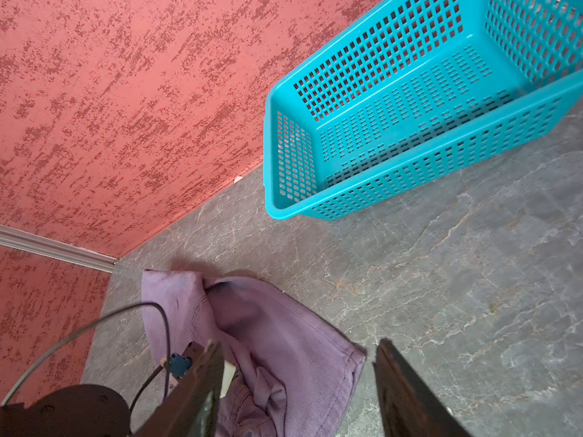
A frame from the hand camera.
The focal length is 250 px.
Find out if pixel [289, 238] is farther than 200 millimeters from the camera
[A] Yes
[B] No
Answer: [A] Yes
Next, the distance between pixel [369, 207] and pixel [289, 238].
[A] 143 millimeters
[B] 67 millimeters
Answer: [A] 143 millimeters
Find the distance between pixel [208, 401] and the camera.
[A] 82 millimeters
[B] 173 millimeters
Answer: [A] 82 millimeters
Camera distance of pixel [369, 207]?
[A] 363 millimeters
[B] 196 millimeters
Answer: [A] 363 millimeters
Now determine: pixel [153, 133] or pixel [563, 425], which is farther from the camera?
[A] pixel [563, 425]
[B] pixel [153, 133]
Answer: [B] pixel [153, 133]
